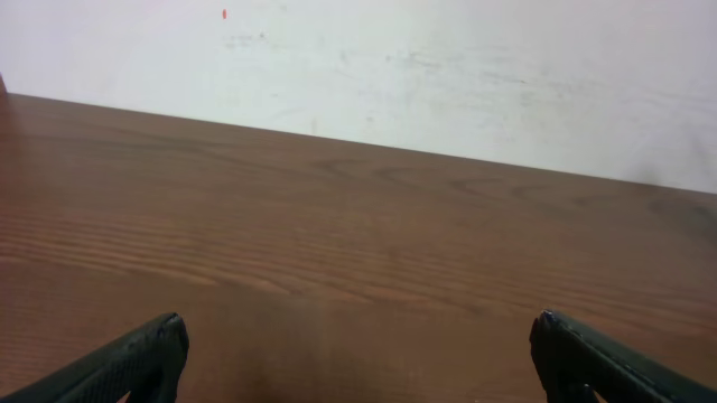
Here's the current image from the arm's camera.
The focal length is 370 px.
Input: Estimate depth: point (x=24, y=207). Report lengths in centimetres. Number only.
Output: 34.8
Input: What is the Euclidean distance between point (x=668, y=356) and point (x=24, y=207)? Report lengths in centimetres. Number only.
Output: 62.0
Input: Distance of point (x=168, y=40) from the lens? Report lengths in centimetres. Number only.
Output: 50.5
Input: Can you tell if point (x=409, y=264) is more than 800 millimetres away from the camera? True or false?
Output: False
